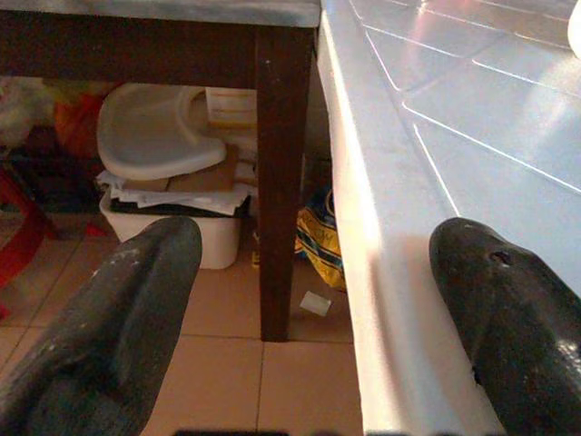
Q: I'd like to know how much farther the spot at [74, 196] is than the spot at [461, 88] from where the camera is. [centimeters]
A: Roughly 72.0 centimetres
Q: I'd like to know how much farther the spot at [253, 57] is than the spot at [458, 349] from where the camera is. [centimeters]
A: Roughly 29.5 centimetres
Q: I'd like to know how much farther the spot at [231, 193] is than the spot at [407, 310] from where the camera is. [centimeters]
A: Roughly 69.0 centimetres
Q: please estimate depth for the spot at [168, 311]
[centimeters]
A: Roughly 7.9 centimetres
Q: How much is the distance from the spot at [407, 310] to the spot at [168, 311]? [centimeters]
A: Roughly 6.0 centimetres
Q: How far is it from the spot at [231, 193] over to the spot at [74, 196]? [centimeters]
A: Roughly 45.7 centimetres
